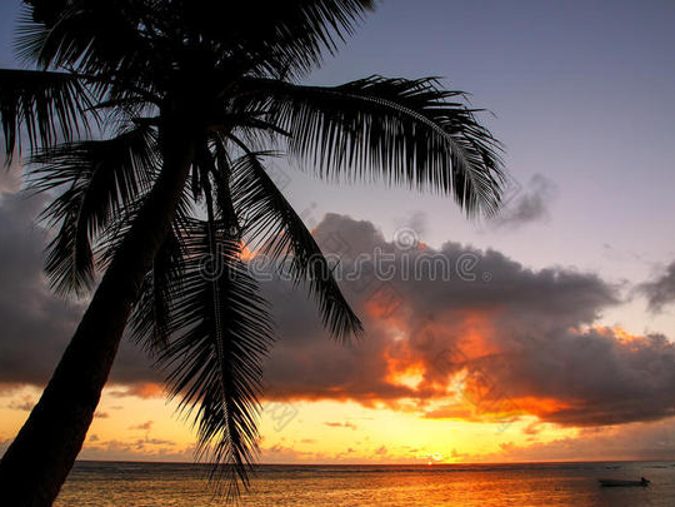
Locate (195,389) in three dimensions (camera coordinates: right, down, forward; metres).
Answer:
(-1.31, 1.25, 4.44)

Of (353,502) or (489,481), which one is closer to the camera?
(353,502)

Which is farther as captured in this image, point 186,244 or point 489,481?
point 489,481

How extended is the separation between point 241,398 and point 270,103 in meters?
2.85

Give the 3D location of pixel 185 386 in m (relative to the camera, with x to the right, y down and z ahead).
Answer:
(-1.40, 1.22, 4.43)

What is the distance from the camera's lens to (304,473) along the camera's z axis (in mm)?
70905

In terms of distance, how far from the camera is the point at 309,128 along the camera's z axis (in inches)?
178

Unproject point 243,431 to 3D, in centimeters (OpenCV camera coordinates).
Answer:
(-89, 168, 455)

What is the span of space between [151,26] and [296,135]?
1.49 metres

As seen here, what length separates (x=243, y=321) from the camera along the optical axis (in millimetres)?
4660

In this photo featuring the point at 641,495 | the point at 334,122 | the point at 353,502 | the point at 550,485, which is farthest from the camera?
the point at 550,485

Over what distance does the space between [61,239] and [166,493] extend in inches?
1419

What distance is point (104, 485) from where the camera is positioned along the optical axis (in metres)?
41.4

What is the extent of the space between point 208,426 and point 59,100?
310 centimetres

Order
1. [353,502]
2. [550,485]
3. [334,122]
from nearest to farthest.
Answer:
[334,122] < [353,502] < [550,485]

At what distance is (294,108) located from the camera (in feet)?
14.7

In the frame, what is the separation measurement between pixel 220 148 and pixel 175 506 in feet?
92.7

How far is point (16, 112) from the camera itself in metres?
3.72

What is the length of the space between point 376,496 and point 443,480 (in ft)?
92.4

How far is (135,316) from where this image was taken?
470 centimetres

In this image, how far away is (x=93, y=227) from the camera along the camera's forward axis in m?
4.90

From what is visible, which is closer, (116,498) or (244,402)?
(244,402)

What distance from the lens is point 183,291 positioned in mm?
4637
